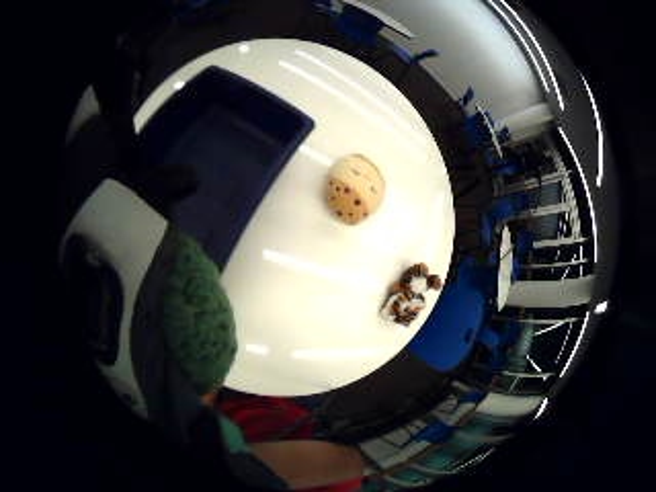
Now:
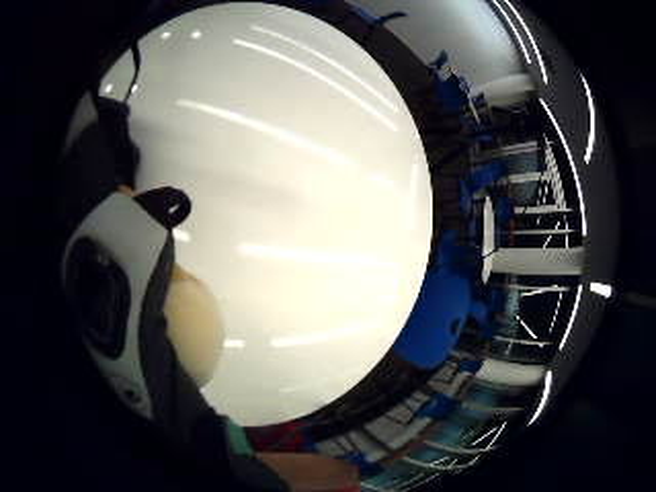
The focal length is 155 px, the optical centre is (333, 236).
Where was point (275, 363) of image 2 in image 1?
[340, 312]
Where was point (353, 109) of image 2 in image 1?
[403, 153]
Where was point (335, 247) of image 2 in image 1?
[389, 235]
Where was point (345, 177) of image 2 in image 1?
[397, 195]
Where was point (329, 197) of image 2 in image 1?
[388, 205]
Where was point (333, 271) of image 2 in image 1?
[387, 250]
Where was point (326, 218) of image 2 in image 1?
[386, 217]
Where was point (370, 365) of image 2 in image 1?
[398, 343]
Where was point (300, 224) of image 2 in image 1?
[373, 217]
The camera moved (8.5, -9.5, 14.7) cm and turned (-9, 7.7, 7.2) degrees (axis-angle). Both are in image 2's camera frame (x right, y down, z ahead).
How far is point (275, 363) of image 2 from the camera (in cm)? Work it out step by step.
In image 1: (340, 312)
Lens distortion: too large to triangulate
Depth ~ 19.9 cm
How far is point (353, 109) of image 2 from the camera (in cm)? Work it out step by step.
In image 1: (403, 153)
Lens distortion: too large to triangulate
Depth ~ 25.2 cm
